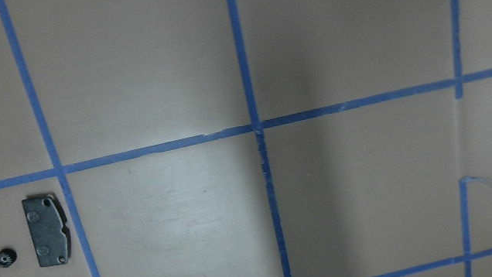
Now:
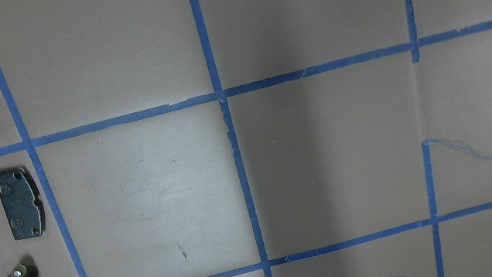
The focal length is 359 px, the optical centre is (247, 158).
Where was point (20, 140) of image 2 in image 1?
[51, 166]
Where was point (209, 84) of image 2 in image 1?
[246, 115]
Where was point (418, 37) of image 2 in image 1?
[463, 73]
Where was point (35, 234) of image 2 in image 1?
[60, 261]
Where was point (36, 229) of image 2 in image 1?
[62, 257]
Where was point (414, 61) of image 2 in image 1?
[457, 97]
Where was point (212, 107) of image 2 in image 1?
[248, 138]
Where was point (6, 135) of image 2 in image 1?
[38, 160]
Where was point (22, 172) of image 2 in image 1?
[52, 199]
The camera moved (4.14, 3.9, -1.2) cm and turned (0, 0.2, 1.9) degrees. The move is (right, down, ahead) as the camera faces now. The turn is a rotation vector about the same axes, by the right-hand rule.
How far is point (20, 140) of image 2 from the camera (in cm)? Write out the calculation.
Same point in image 1: (51, 166)
Lens distortion: small
Corrected for the turn = (51, 166) rotated by (0, -0.2, -1.9) degrees = (50, 173)
Parallax in y = 173 - 140 = 33 px
Pixels from centre = 173 - 158 = 15 px
Depth = (focal length × move down - pixels from centre × move ahead) / parallax = (359 × 3.9 - 15 × (-1.2)) / 33 = (1400.1 - (-18)) / 33 = 1418.1 / 33 = 43.0 cm
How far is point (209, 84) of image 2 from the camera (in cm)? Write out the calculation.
Same point in image 1: (246, 115)
Lens distortion: small
Corrected for the turn = (246, 115) rotated by (0, -0.2, -1.9) degrees = (243, 115)
Parallax in x = 243 - 209 = 34 px
Pixels from centre = 243 - 247 = -4 px
Depth = (focal length × move right - pixels from centre × move ahead) / parallax = (359 × 4.14 - (-4) × (-1.2)) / 34 = (1486.26 - 4.8) / 34 = 1481.46 / 34 = 43.6 cm
